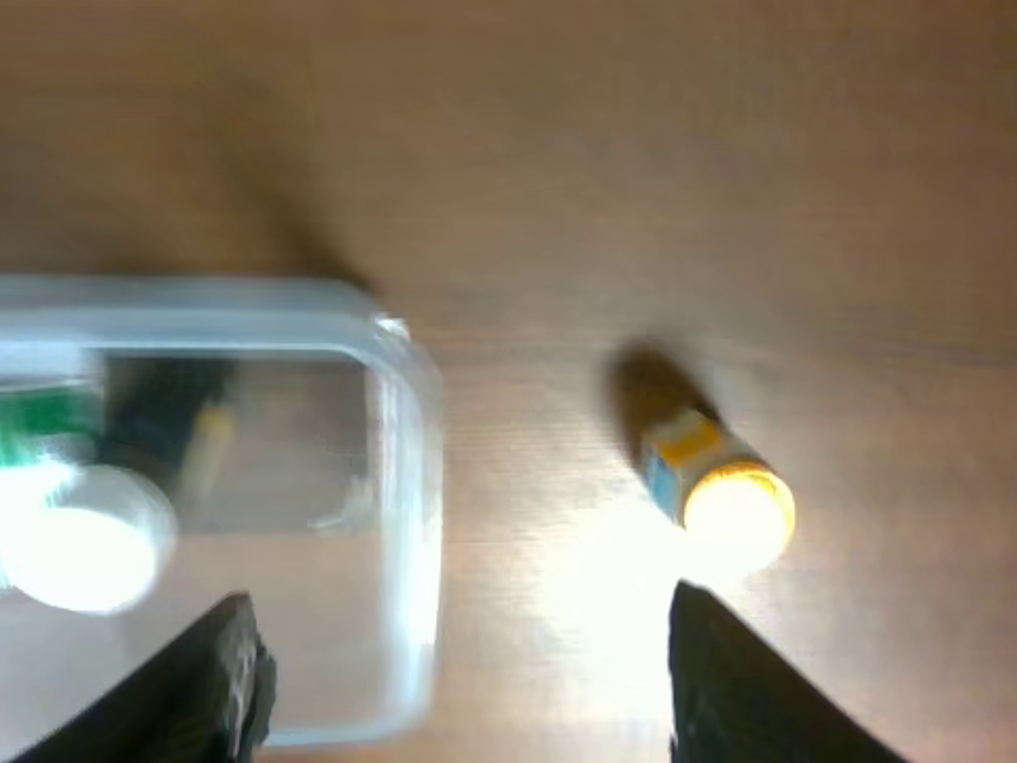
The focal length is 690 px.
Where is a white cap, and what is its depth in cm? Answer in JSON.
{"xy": [87, 549], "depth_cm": 16.4}
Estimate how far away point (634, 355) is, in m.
0.285
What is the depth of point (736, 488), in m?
0.252
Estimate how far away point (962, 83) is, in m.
0.261
